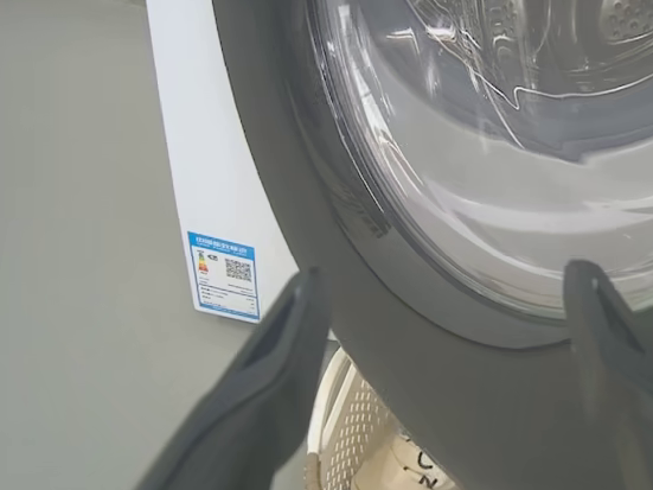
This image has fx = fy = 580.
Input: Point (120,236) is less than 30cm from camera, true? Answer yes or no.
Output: no
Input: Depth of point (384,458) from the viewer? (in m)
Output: 0.510m
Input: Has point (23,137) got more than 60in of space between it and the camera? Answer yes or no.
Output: no
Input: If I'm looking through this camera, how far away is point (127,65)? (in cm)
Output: 110.1cm
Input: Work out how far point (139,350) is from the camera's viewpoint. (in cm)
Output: 66.6cm
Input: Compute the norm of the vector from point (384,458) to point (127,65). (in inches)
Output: 34.1in
